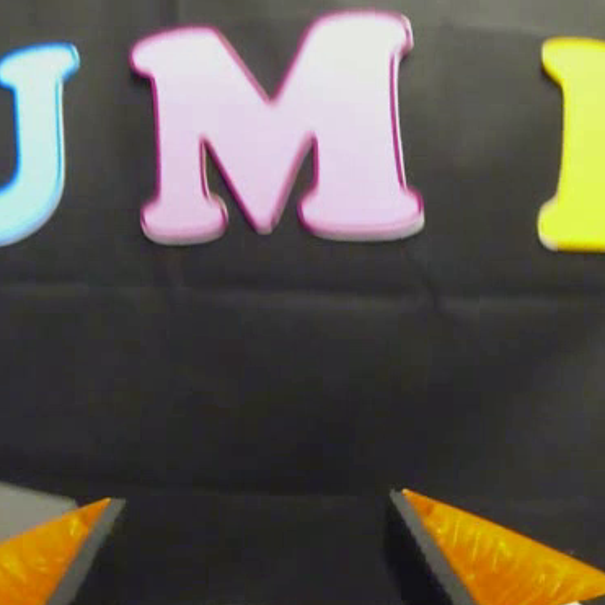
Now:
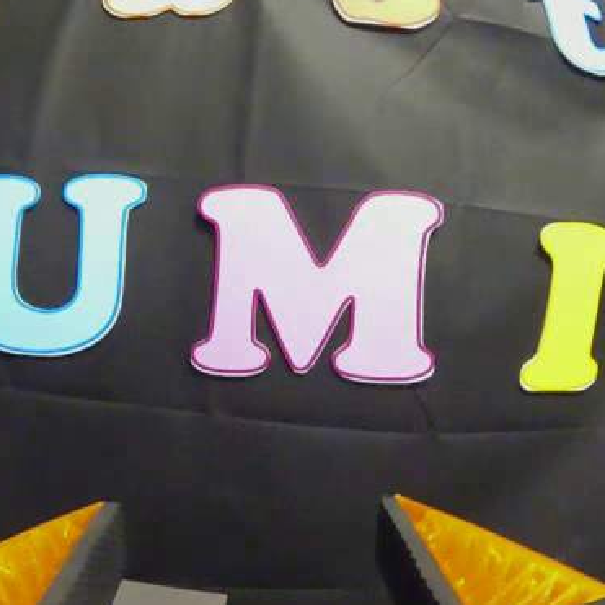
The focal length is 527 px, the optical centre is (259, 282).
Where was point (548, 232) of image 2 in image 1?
[552, 50]
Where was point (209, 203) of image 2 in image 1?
[142, 55]
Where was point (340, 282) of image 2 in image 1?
[296, 120]
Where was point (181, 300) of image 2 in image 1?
[126, 163]
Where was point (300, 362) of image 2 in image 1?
[263, 218]
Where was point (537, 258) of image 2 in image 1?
[542, 84]
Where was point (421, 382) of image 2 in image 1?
[411, 236]
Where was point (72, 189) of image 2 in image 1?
[4, 70]
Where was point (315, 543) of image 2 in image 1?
[309, 437]
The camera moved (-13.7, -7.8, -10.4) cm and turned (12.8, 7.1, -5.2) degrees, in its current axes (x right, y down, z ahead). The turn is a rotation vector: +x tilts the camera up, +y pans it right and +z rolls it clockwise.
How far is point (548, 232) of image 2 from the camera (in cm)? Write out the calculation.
In image 1: (552, 50)
Lens distortion: too large to triangulate
Depth by eye: about 76.9 cm
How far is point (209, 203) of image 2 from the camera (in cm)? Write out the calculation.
In image 1: (142, 55)
Lens distortion: too large to triangulate
Depth by eye: about 77.5 cm
